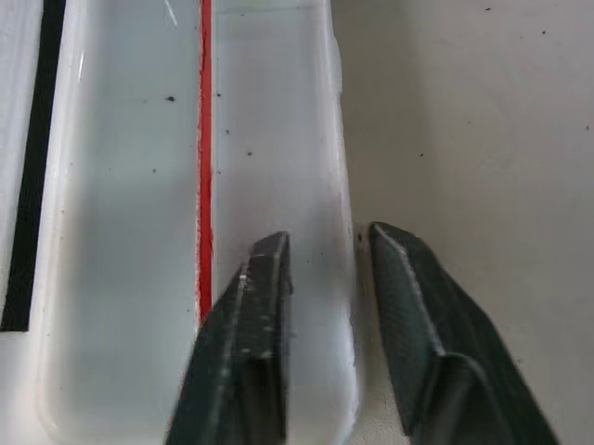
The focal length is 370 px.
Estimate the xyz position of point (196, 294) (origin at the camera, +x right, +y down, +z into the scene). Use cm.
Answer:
(-2.7, 1.9, 9.7)

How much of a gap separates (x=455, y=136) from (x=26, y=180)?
0.127 meters

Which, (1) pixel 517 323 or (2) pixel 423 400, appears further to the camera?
(1) pixel 517 323

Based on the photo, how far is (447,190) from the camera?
0.107m

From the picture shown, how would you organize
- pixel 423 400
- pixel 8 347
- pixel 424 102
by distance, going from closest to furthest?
pixel 423 400 → pixel 8 347 → pixel 424 102

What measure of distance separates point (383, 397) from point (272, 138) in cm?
7.7

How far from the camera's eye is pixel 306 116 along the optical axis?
0.114 metres

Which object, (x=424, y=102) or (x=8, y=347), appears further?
(x=424, y=102)

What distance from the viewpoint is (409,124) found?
0.373 feet

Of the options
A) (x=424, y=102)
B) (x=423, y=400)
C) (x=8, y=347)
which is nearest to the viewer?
(x=423, y=400)

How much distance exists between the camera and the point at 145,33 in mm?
121

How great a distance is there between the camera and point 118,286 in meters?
0.100

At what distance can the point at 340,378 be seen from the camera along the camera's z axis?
0.097m

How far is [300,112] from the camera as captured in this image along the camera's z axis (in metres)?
0.115

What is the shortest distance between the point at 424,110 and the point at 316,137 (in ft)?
0.117

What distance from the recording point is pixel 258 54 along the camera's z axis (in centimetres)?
12.0

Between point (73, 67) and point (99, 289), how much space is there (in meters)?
0.072

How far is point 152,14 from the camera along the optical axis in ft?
0.403

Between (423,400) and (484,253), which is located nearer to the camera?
(423,400)

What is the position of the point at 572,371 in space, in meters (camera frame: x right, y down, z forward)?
(0.071, 0.039, 0.094)

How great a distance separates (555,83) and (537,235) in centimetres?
5.2

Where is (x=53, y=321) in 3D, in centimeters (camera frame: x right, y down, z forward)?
(-6.6, 2.7, 9.8)

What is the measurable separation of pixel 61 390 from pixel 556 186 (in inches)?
5.87
